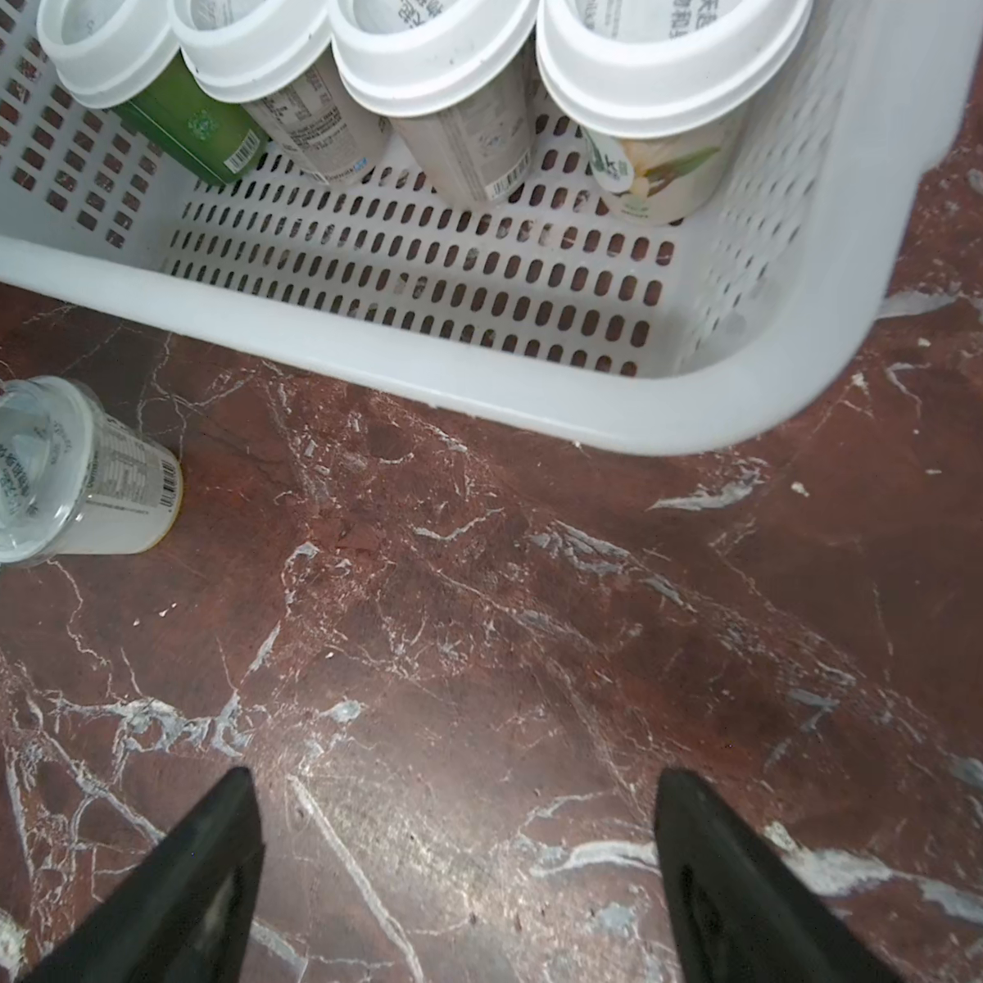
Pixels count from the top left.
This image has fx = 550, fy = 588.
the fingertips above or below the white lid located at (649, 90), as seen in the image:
below
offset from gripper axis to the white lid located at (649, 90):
right by 5.0 cm, then up by 10.9 cm
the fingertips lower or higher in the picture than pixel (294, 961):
higher
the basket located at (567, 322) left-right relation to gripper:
right
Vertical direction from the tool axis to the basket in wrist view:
up
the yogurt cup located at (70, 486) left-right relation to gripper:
left
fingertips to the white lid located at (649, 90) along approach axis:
11.1 cm
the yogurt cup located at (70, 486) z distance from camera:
21.0 cm
